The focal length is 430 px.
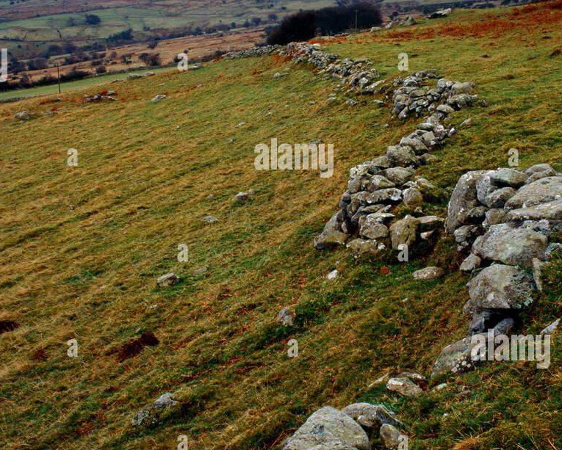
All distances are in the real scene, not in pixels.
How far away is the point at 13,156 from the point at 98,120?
8265 millimetres

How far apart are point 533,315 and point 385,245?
4130 millimetres

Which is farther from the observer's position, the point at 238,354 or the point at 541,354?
the point at 238,354

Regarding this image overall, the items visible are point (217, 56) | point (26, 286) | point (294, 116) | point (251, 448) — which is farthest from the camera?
point (217, 56)

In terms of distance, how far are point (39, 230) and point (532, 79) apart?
2313 centimetres

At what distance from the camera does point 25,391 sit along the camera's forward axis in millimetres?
10695

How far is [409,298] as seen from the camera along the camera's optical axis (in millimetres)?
8587

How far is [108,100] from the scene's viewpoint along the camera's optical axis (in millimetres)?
46203

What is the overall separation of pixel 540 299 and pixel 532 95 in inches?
508

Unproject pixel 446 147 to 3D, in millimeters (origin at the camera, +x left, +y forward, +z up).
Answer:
(-5379, 13600, 2536)

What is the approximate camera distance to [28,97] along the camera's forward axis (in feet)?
187

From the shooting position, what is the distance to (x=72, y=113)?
4285cm

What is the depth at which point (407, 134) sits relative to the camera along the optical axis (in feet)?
55.2

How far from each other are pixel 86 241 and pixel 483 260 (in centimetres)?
1538

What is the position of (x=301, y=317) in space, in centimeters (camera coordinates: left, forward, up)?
(-48, 970, -201)

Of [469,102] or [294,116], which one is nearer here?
[469,102]

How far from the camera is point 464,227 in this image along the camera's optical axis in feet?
29.1

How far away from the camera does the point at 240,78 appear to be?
133 feet

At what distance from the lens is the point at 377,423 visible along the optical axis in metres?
5.76

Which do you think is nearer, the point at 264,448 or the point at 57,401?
the point at 264,448

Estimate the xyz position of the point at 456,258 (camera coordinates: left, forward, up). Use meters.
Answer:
(-3.60, 8.74, -0.66)

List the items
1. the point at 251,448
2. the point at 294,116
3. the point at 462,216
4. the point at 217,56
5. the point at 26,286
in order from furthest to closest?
the point at 217,56, the point at 294,116, the point at 26,286, the point at 462,216, the point at 251,448

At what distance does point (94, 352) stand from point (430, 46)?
3136 cm
